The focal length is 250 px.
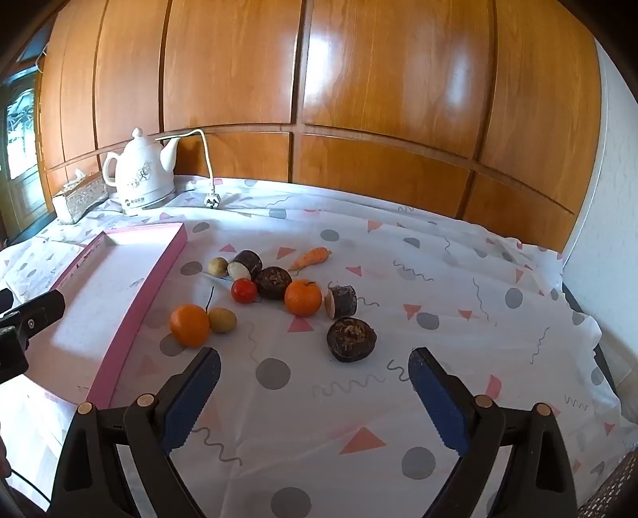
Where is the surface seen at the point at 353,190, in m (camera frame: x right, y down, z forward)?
(0.084, -0.188, 0.496)

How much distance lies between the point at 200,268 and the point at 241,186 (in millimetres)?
284

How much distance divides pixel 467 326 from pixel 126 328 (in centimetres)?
38.3

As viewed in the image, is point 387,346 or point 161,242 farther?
point 161,242

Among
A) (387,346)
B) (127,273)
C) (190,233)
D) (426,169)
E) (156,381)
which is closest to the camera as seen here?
(156,381)

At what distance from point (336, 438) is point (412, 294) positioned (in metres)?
0.211

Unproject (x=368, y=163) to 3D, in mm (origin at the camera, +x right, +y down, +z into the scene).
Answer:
(111, -235, 455)

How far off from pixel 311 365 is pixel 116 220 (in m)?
0.525

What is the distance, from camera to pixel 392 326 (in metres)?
0.259

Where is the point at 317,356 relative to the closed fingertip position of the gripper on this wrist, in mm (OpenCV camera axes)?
(2, 37, 92)

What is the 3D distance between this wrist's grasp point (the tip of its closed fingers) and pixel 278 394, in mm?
87

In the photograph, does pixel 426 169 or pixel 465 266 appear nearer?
pixel 465 266

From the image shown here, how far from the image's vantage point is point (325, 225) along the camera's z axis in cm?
40.1

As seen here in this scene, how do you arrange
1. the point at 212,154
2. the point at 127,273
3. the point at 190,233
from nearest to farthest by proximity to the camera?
the point at 127,273, the point at 190,233, the point at 212,154

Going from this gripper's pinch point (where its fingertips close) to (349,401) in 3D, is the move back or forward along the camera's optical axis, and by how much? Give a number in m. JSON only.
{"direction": "forward", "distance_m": 0.057}

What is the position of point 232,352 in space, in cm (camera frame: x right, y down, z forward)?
(-7.6, 6.9, 21.2)

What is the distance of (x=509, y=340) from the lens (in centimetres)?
24.2

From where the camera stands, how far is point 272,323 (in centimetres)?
24.6

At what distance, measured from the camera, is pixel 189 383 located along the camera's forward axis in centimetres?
7.8

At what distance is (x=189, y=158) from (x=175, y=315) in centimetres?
50.3

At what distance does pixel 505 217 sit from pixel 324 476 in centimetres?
60.3

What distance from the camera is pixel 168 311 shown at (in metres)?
0.236

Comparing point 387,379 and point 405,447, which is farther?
point 387,379

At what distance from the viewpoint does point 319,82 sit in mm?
368

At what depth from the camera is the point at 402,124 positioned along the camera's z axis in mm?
388

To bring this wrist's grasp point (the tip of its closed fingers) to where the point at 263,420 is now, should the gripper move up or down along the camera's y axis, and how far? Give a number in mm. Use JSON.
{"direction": "down", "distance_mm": 74}

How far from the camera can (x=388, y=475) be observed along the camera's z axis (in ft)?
0.432
